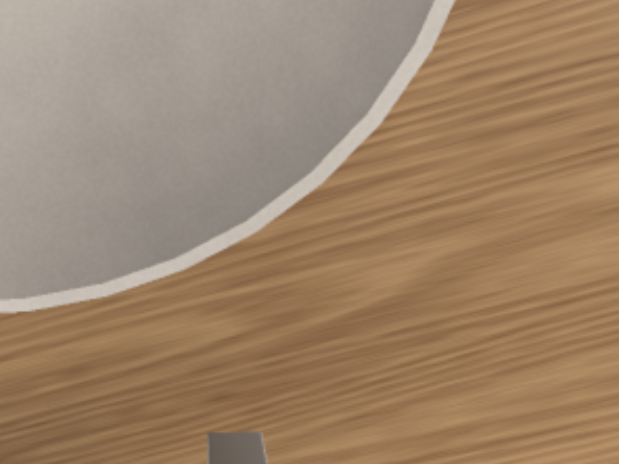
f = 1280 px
the point at (590, 51) depth (from camera): 25.8 centimeters
distance camera to the point at (325, 437): 31.6 centimeters
dist the point at (258, 116) to the point at (325, 437): 11.6 centimeters
camera proximity the point at (258, 116) vs the point at (377, 207): the point at (258, 116)
depth of the point at (21, 193): 23.5 centimeters
